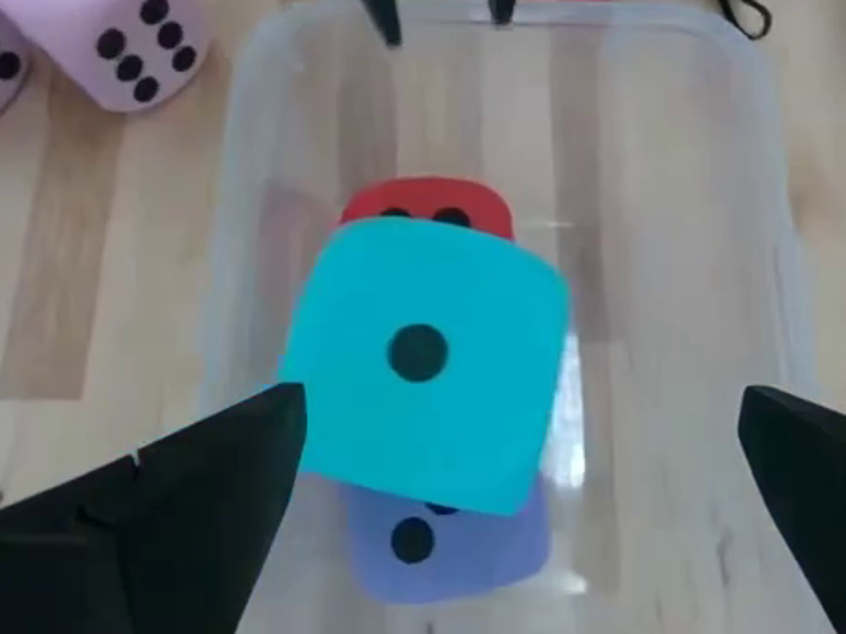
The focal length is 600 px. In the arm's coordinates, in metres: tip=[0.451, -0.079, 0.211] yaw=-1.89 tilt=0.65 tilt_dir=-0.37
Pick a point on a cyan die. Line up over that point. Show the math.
Cyan die: at (414, 362)
Where the gripper would land: (499, 433)
Offset right in the picture ≈ -0.024 m
Offset up in the picture ≈ 0.019 m
Picture right, in the arm's axes = (cos(yaw), sin(yaw)) = (cos(-1.89), sin(-1.89)) = (-0.314, -0.949)
Picture up, in the arm's axes = (-sin(yaw), cos(yaw)) = (0.949, -0.314)
Move = offset right × picture right + offset up × picture up = -0.024 × (-0.314, -0.949) + 0.019 × (0.949, -0.314) = (0.026, 0.017) m
Goal = tip + move = (0.451, -0.079) + (0.026, 0.017) = (0.477, -0.062) m
Distance to move = √(0.026² + 0.017²) = 0.031 m
Lined up before moving (within 0.02 m)? 0.031 ≥ 0.02, so no
